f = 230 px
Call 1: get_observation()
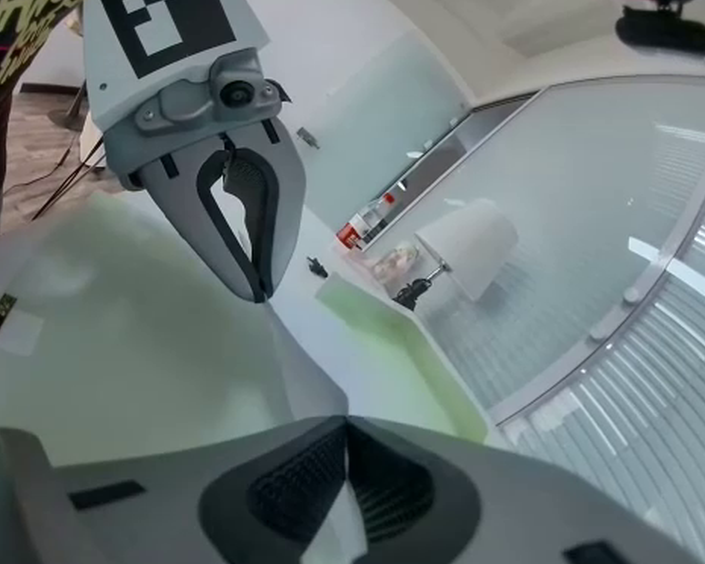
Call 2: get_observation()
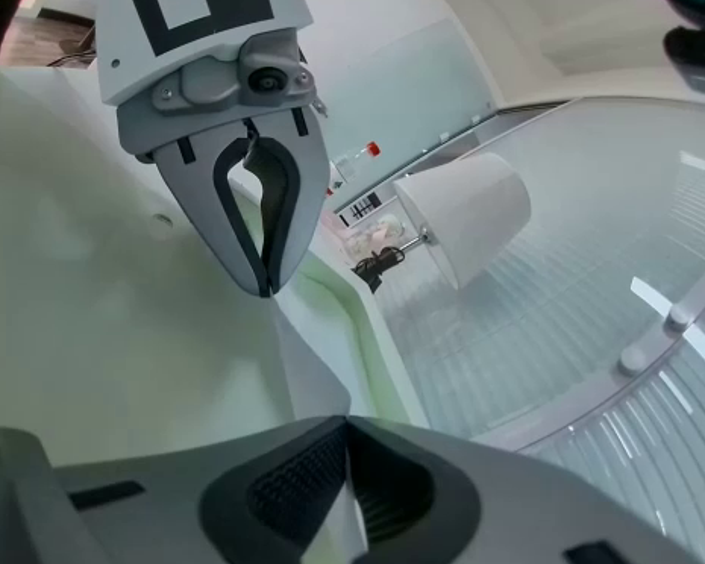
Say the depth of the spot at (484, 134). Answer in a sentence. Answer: The camera is 144.5 cm from the spot at (484, 134).
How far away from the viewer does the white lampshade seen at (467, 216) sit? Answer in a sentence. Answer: The depth is 29.0 cm.
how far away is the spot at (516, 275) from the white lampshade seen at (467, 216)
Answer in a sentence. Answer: That's roughly 18.5 cm.
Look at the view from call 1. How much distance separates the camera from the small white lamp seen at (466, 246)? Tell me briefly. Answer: Close to 41.9 cm.
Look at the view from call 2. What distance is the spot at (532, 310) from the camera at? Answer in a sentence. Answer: It's 31.2 cm away.
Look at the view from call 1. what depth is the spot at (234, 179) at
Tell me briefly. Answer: Approximately 13.7 cm.
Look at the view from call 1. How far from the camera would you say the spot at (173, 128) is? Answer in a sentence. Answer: I'd estimate 8.7 cm.
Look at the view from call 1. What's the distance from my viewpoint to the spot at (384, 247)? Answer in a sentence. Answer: It's about 110.0 cm away.
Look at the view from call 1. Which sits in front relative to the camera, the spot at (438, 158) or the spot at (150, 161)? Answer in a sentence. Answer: The spot at (150, 161) is the nearer one.
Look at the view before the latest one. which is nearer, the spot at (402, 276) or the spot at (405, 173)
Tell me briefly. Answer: The spot at (402, 276), it seems.
